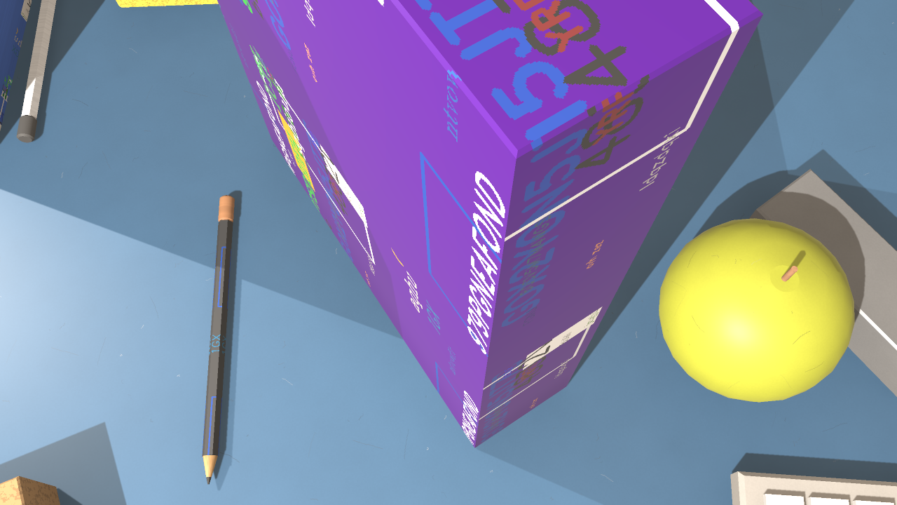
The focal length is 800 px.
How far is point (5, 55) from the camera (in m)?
0.442
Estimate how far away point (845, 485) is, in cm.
34.7
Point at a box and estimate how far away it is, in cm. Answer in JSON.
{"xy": [490, 161], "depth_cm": 13.9}
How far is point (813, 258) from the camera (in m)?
0.327
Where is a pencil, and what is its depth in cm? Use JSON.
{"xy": [218, 336], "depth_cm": 38.2}
